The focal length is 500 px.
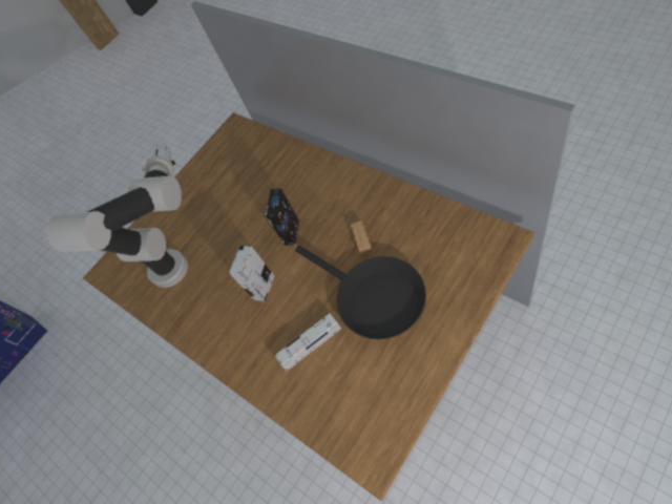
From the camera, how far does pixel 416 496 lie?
5.495ft

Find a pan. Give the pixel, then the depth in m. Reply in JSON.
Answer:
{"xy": [377, 295], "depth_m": 1.361}

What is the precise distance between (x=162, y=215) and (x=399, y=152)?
0.82m

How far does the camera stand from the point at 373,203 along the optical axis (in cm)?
152.2

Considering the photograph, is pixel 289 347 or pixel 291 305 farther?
pixel 291 305

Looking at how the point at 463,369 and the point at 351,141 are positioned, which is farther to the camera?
the point at 463,369

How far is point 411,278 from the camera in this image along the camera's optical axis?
4.428ft

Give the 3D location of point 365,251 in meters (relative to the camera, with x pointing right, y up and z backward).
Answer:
(0.086, 0.002, -1.424)

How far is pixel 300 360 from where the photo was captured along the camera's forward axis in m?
1.33

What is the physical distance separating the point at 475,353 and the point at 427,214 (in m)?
0.69

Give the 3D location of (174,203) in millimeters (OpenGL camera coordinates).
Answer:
(-438, 133, -1370)

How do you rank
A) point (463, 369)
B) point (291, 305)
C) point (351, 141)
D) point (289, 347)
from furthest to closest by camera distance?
point (463, 369) → point (351, 141) → point (291, 305) → point (289, 347)

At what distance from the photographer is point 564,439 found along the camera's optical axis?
5.402 ft

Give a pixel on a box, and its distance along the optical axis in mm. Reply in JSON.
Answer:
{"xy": [282, 216], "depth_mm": 1420}

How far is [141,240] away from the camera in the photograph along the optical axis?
139.3 cm

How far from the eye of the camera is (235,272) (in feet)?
4.28

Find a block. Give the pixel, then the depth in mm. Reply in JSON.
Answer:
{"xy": [361, 237], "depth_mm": 1429}

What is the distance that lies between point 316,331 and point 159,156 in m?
0.68

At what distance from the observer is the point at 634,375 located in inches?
66.44

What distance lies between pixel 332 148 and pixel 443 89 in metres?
0.65
